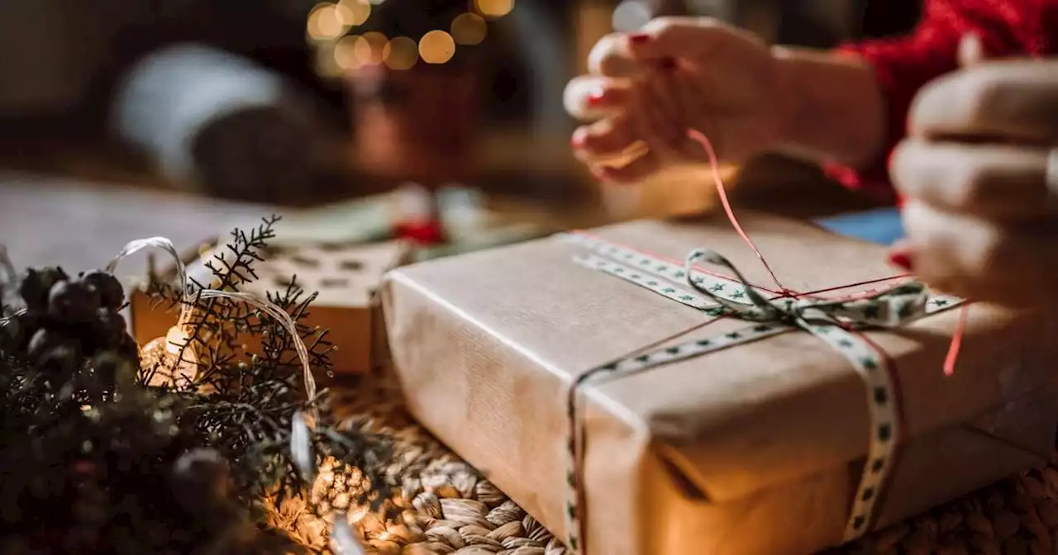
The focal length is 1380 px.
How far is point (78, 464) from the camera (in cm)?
55.0
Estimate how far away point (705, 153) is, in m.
0.819
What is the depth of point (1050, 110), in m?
0.566
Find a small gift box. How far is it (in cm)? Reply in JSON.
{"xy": [311, 275], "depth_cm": 81.7}
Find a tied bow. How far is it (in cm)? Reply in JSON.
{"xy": [816, 308], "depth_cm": 62.9}
